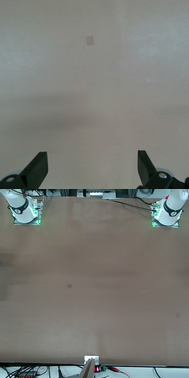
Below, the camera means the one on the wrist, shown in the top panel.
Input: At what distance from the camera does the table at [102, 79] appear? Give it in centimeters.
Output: ~53.4 centimeters
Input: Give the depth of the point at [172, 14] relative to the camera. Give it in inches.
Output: ~18.9 inches
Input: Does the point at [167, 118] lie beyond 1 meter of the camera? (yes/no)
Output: No
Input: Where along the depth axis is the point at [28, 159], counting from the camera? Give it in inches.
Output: ~24.1 inches
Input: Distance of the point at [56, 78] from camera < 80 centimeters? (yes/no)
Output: Yes
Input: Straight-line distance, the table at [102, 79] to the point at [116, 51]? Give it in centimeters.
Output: ~10.5 centimeters
